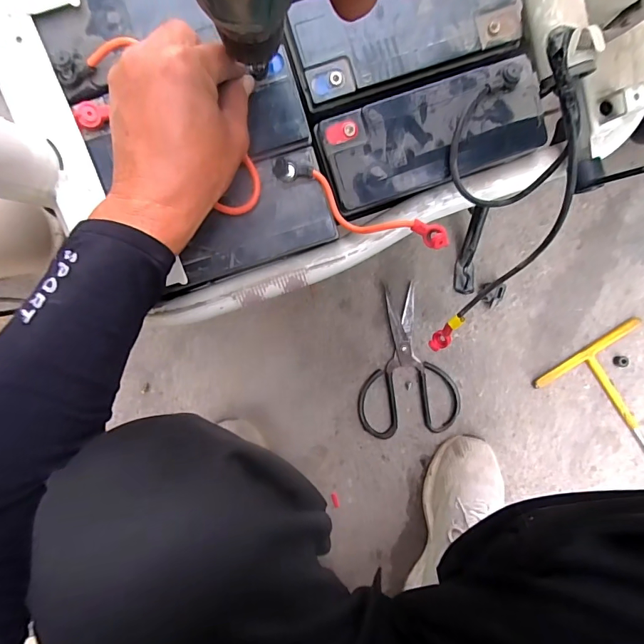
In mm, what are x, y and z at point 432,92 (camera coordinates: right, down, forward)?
(86, -178, 331)

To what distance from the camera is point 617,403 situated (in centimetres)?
61.1

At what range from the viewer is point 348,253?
37.2 cm

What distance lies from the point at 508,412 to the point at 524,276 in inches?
7.81

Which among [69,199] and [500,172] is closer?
[69,199]

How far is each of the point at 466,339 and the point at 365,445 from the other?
211mm

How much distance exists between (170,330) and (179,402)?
0.103 meters

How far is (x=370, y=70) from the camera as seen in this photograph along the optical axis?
1.069 ft

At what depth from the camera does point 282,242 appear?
0.342m

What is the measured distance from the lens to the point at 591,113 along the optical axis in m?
0.367

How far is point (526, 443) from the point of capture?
611 mm

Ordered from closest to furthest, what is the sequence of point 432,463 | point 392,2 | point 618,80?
point 392,2, point 618,80, point 432,463

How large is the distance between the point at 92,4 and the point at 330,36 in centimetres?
17.2

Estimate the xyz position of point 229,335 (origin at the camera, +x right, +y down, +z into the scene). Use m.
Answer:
(-0.130, 0.020, 0.599)

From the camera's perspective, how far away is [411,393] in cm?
61.1

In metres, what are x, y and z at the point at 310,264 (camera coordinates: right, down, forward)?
(-0.010, -0.050, 0.371)

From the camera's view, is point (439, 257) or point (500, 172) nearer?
point (500, 172)

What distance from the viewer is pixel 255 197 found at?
32.4 centimetres

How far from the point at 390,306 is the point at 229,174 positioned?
0.375 meters

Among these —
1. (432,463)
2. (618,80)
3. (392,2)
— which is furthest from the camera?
(432,463)

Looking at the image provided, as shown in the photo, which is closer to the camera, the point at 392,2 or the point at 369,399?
the point at 392,2

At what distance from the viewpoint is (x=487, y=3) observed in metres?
0.326

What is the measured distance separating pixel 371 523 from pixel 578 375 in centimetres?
36.7
